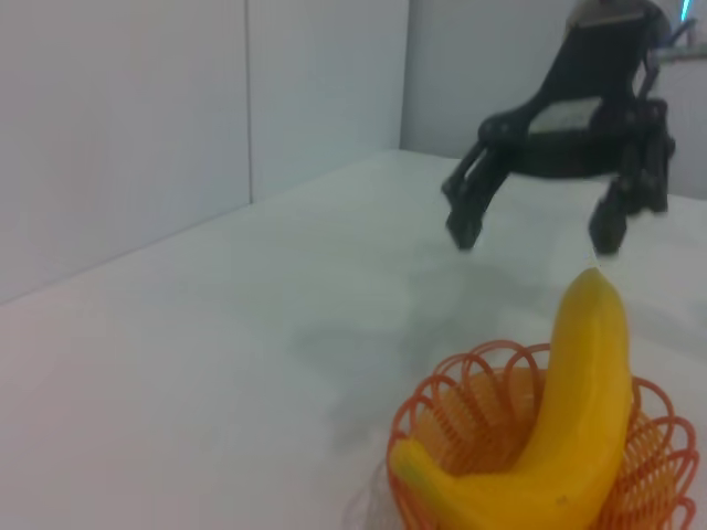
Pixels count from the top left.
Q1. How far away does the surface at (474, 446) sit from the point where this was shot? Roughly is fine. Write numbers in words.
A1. Thirty-three centimetres

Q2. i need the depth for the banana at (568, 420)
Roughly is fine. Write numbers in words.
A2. Thirty centimetres

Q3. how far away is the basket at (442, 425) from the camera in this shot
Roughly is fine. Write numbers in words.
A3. Thirty-three centimetres

